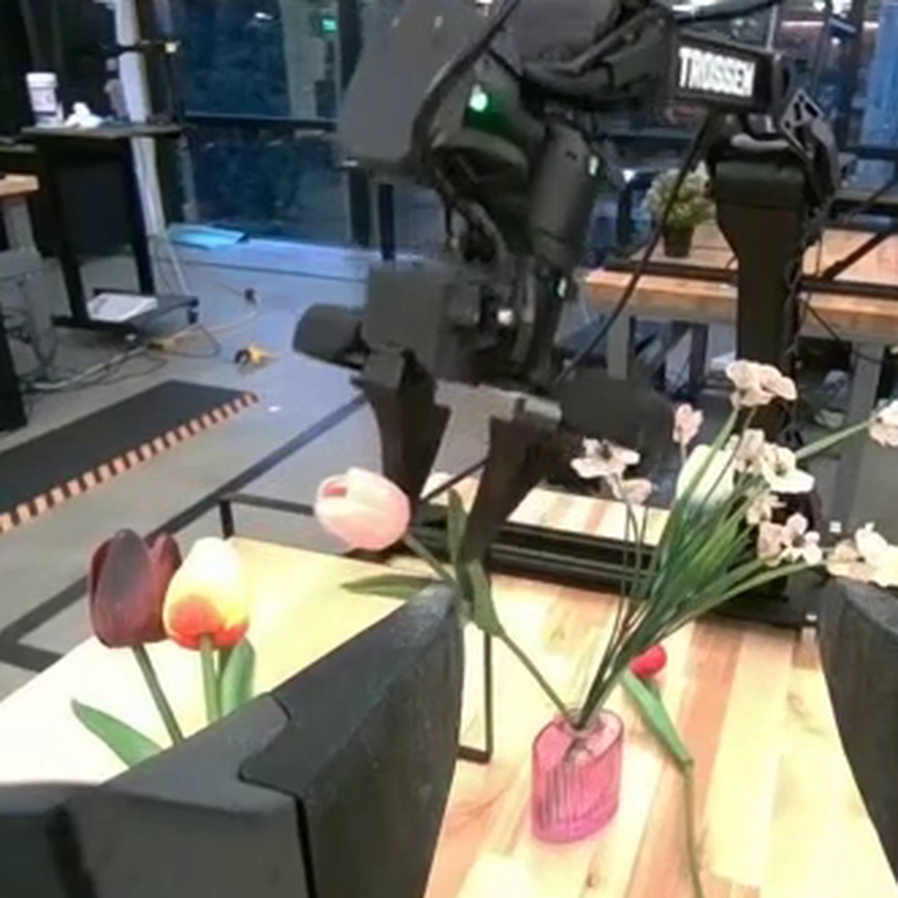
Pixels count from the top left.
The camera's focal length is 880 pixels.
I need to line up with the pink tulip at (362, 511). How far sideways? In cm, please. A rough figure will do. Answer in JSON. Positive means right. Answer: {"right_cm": -10}
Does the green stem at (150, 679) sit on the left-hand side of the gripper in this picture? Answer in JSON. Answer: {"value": true}
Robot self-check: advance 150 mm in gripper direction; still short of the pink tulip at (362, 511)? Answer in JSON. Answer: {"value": true}
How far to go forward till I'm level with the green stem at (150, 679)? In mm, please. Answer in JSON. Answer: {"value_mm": 199}
